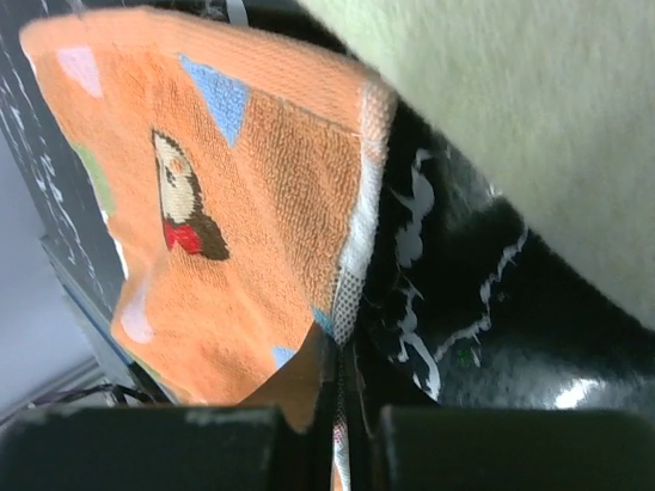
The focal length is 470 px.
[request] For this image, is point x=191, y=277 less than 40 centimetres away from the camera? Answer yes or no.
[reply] yes
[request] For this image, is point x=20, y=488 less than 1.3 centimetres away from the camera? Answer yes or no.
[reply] no
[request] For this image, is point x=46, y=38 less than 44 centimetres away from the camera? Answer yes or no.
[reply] yes
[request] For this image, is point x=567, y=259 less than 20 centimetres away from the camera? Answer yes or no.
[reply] yes
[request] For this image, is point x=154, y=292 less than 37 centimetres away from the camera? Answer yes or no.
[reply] yes
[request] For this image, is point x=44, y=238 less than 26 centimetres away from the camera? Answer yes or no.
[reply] no
